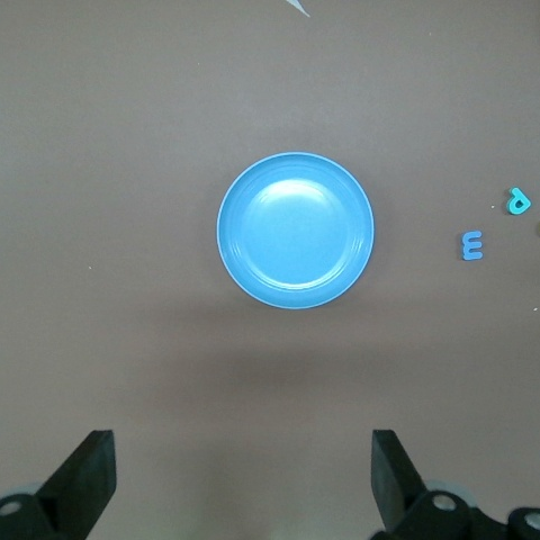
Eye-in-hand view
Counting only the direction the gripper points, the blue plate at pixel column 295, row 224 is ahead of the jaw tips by 0.411 m.
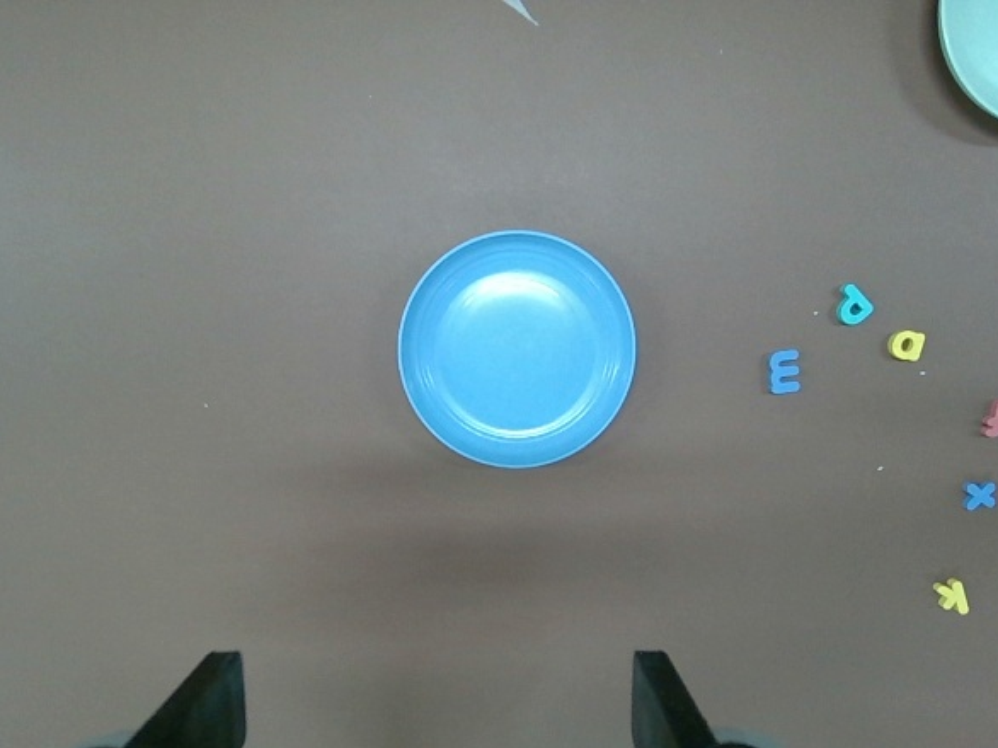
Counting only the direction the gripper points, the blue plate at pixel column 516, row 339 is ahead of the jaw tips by 0.411 m.
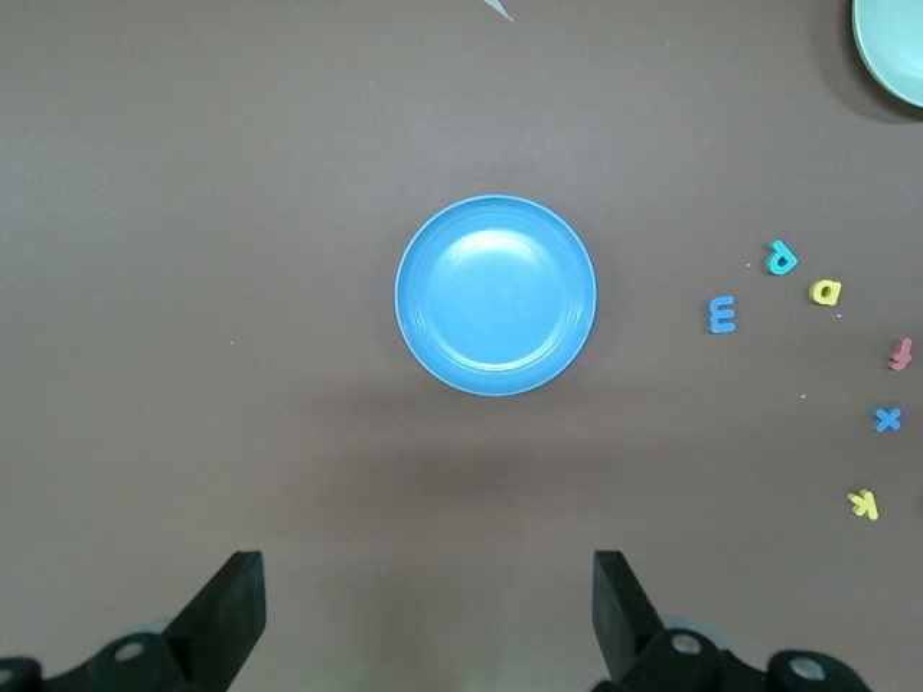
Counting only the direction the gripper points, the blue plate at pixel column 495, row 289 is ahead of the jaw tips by 0.411 m.
